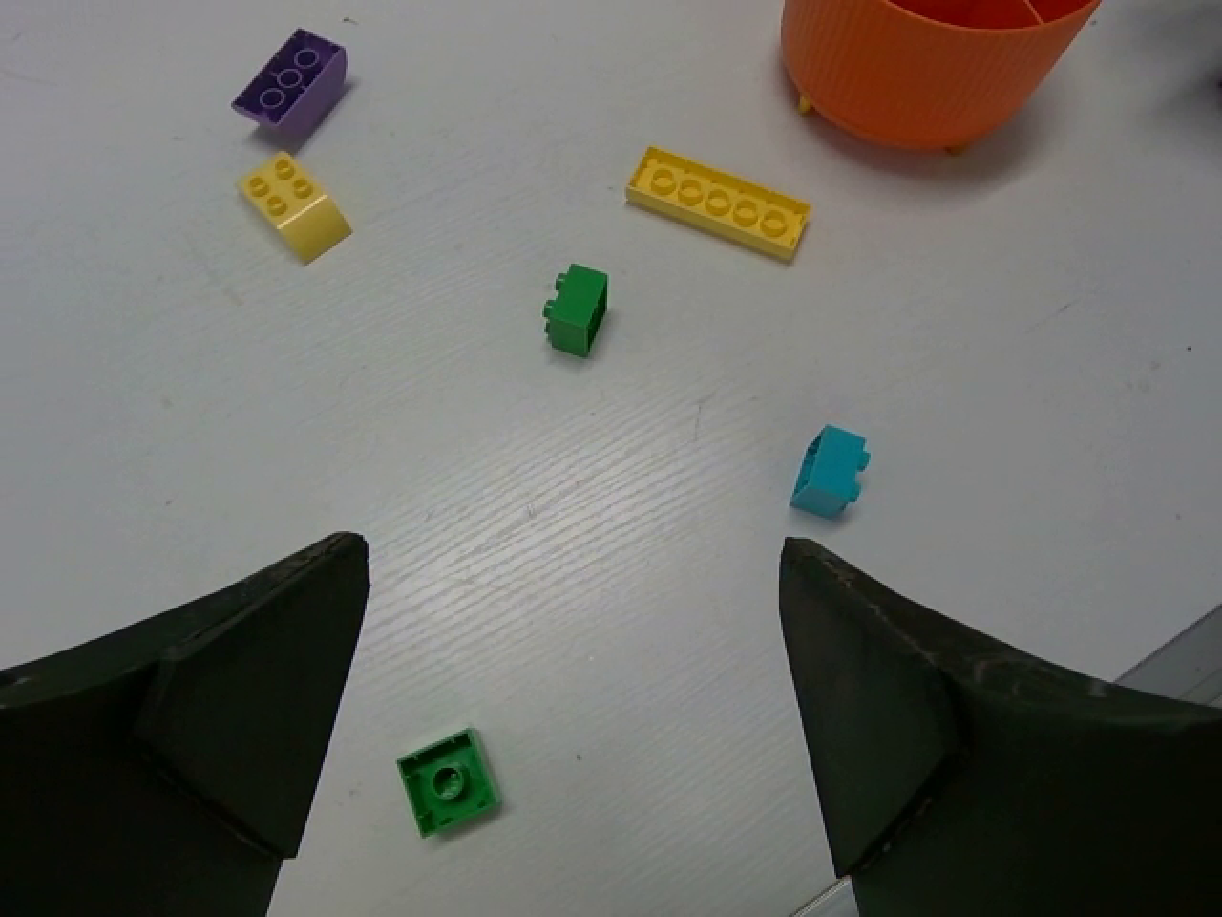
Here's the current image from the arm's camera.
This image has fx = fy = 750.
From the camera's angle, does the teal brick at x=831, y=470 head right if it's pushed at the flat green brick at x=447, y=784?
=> no
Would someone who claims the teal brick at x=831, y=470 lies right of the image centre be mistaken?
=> no
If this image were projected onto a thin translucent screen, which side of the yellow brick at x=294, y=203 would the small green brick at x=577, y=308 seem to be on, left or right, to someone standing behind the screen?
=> left
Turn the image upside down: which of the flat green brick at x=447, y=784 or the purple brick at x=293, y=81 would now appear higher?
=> the flat green brick
